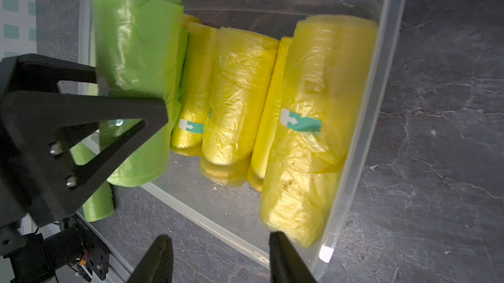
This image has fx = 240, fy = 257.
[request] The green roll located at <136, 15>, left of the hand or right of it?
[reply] It's left for the green roll located at <136, 15>.
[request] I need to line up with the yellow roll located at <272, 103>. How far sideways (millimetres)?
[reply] 44 mm right.
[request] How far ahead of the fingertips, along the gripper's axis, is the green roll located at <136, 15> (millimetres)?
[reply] Looks like 82 mm.
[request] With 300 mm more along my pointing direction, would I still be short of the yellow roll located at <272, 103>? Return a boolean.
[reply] False
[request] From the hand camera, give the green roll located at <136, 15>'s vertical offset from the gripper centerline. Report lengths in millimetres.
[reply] Estimate: 75 mm up.
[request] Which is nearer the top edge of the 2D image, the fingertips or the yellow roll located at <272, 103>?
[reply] The yellow roll located at <272, 103> is closer to the top edge than the fingertips.
